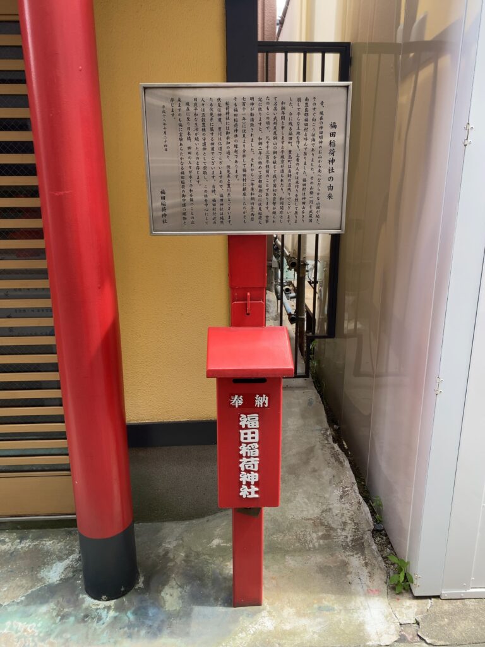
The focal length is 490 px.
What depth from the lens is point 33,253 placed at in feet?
10.0

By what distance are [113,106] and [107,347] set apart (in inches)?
56.9

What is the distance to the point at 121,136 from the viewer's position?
2963 mm

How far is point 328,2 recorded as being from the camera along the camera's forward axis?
200 inches

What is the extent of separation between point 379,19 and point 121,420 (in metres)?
3.20

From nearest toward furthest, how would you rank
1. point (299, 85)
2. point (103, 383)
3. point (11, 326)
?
1. point (299, 85)
2. point (103, 383)
3. point (11, 326)

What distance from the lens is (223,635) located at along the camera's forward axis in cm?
269

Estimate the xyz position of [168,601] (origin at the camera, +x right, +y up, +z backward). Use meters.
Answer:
(-0.44, -1.65, -2.91)

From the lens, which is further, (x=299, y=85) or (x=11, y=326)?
(x=11, y=326)

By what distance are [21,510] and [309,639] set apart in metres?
2.15

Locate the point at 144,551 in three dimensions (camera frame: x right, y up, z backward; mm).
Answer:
(-667, -1550, -3322)

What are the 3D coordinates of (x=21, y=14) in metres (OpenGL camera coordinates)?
(-1.01, 1.42, -2.25)

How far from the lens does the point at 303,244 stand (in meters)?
5.89

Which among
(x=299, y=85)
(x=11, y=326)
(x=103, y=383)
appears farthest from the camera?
(x=11, y=326)

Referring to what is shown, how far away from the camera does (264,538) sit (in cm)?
339

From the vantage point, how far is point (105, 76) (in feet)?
9.46

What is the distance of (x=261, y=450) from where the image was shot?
2.52 m

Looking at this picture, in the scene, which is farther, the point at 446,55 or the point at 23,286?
the point at 23,286

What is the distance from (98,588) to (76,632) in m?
0.25

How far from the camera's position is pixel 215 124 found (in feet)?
7.39

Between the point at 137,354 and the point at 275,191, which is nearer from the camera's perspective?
the point at 275,191

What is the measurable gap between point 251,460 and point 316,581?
1092 millimetres

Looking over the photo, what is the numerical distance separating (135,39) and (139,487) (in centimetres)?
296
